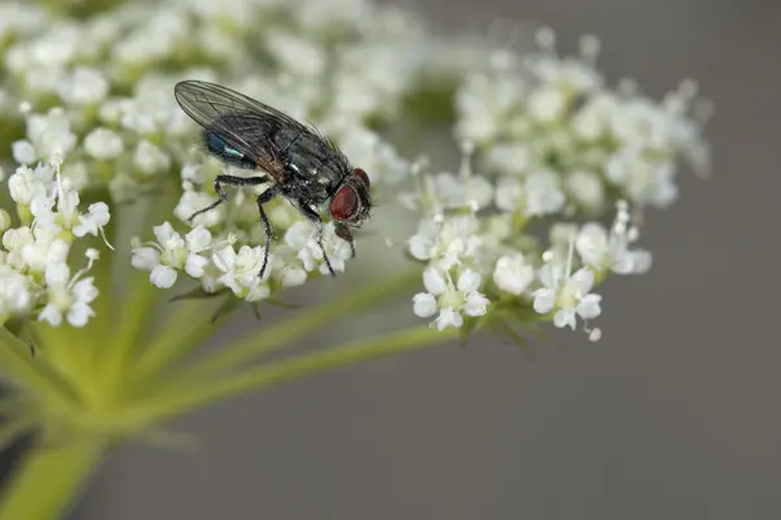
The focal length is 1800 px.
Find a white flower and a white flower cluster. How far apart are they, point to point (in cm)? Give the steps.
White flower: pixel (172, 255), depth ≈ 6.1 cm
White flower cluster: pixel (547, 182), depth ≈ 6.9 cm
Gap in the image plane ≈ 1.4 cm
Depth gap = 6.9 - 6.1 = 0.8 cm
Total distance = √(gap in the image plane² + depth gap²) = √(1.4² + 0.8²) = 1.6 cm
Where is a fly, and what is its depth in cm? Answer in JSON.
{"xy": [277, 159], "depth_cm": 6.4}
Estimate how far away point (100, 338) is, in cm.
6.8
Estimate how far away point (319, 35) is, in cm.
7.8
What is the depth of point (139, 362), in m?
0.07
